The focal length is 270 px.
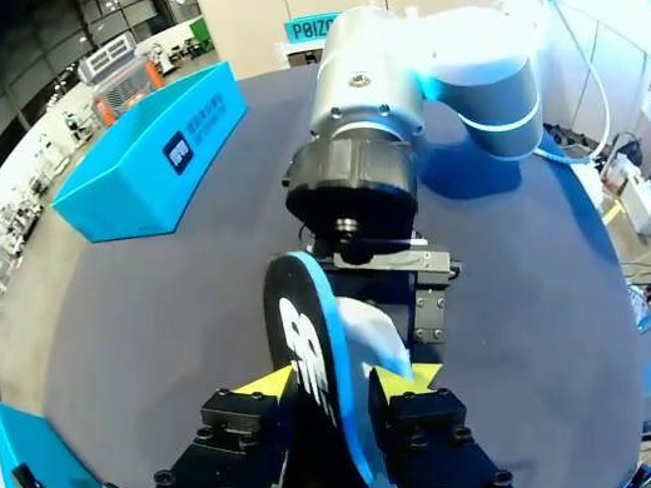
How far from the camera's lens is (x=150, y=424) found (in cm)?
19.3

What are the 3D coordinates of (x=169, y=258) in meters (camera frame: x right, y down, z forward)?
(-0.216, 0.016, 0.322)

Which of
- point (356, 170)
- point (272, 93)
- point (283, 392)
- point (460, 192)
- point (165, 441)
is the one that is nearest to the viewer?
point (283, 392)

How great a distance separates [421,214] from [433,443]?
0.845ft

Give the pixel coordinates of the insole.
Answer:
(306, 338)

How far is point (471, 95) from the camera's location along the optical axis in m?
0.172

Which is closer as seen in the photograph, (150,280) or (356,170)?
(356,170)

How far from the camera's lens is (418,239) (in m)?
0.163

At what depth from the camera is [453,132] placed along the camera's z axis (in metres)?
0.369

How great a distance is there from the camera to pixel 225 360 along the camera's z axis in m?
0.227

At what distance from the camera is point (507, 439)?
0.135 meters

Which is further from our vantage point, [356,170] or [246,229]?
[246,229]

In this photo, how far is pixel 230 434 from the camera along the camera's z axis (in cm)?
6.2

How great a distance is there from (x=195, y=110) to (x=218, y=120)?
7.1cm

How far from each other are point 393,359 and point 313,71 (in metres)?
0.767

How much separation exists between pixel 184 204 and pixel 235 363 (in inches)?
10.57

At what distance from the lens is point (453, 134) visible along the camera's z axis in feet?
1.197

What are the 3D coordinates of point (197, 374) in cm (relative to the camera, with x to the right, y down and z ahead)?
(-13.3, 13.0, 22.3)
